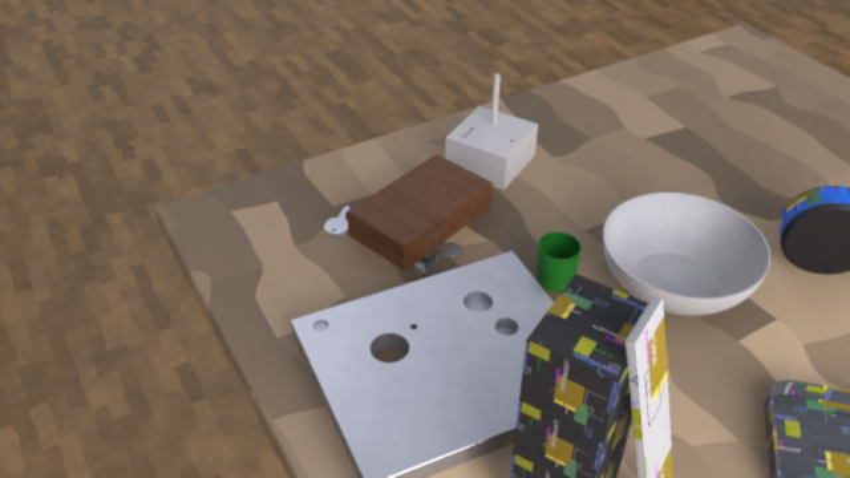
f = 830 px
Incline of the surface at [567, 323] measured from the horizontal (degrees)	0 deg
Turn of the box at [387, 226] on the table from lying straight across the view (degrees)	48 deg
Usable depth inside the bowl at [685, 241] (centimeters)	4.9 cm
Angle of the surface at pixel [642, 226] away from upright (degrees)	37 deg
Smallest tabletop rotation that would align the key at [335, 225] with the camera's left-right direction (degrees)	73 deg
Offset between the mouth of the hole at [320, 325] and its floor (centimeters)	0.4 cm
